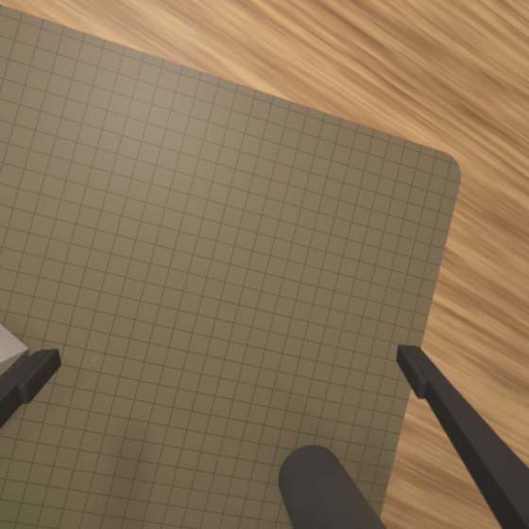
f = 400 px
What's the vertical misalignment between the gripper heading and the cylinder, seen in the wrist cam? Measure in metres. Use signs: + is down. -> 0.087
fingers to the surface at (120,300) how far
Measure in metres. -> 0.104
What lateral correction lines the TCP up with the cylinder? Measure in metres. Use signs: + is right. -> 0.036
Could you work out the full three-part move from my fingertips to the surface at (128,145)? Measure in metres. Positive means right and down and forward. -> (-0.056, -0.052, 0.108)
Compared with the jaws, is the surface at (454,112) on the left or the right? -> right
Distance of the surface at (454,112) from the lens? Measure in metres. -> 0.227
